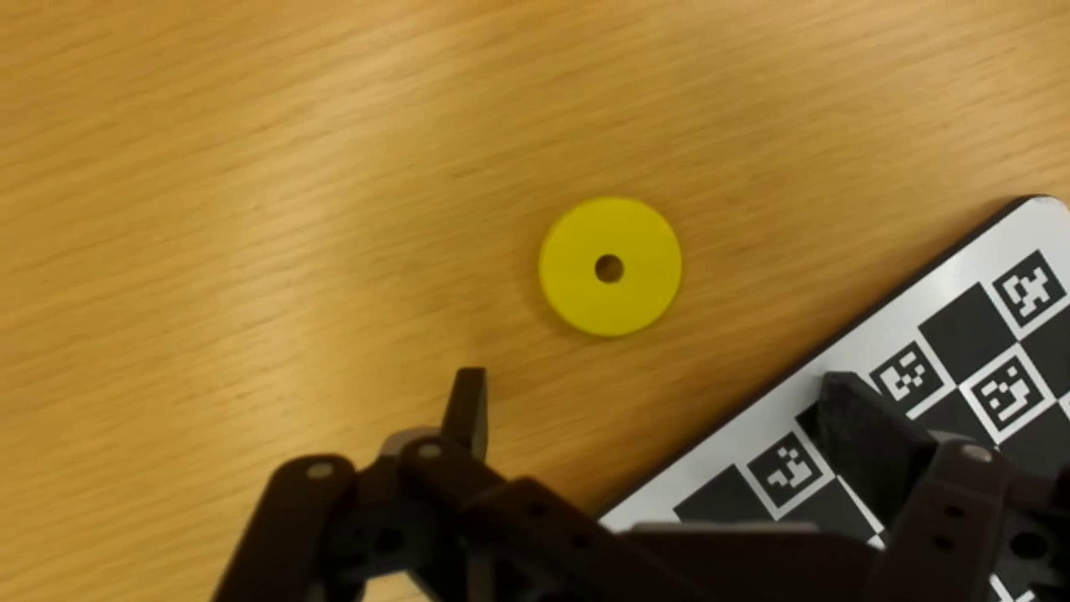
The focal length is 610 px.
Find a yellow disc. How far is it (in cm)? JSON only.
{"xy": [611, 262], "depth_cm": 16.2}
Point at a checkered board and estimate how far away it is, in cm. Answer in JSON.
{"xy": [960, 345], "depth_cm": 16.1}
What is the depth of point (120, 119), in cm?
16.3
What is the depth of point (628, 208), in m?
0.155
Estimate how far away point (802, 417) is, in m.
0.160
